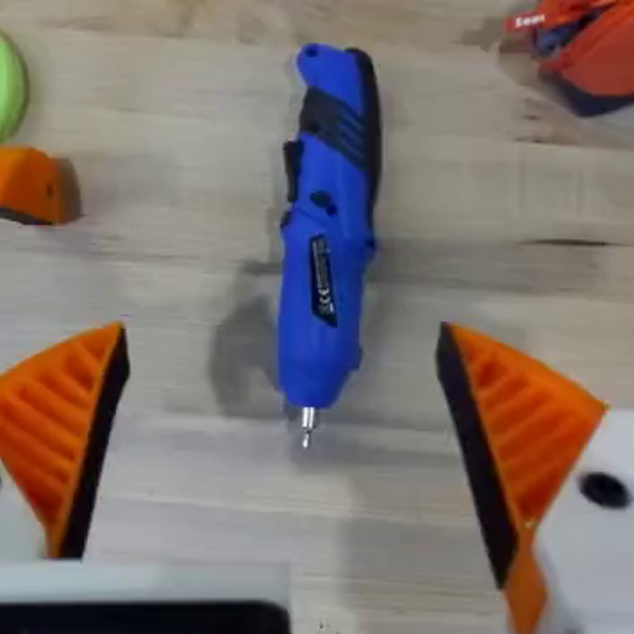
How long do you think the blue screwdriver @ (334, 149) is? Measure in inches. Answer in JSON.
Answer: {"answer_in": 7.8}
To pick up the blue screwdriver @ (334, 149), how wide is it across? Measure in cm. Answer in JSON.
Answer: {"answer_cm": 5.1}
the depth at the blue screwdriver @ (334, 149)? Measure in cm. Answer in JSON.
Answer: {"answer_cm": 35.7}
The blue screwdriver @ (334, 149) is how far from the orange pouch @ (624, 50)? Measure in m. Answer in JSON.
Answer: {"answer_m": 0.151}
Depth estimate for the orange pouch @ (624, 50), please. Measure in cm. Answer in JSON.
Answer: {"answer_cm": 32.5}
